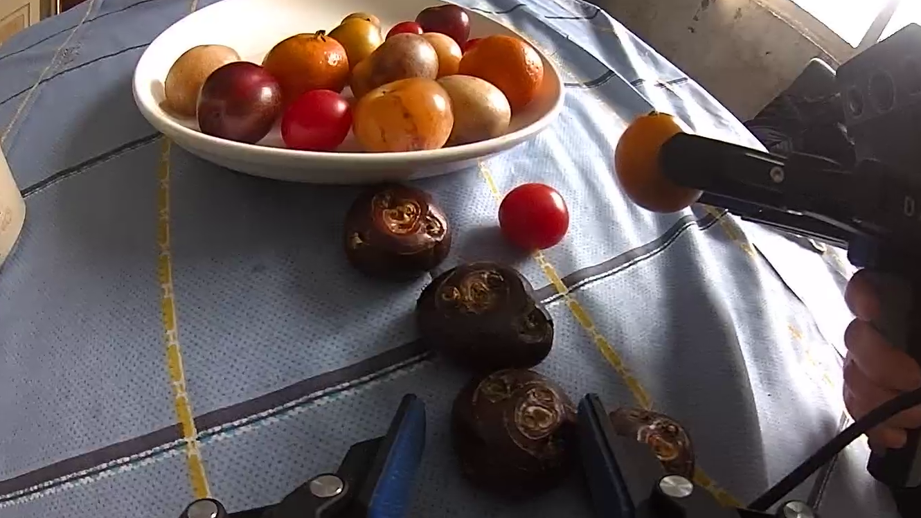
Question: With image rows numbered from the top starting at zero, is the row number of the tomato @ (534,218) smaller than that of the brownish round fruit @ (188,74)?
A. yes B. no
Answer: B.

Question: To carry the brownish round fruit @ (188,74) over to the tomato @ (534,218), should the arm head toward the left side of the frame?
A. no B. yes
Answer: A.

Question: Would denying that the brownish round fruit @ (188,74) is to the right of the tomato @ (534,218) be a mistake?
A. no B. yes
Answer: A.

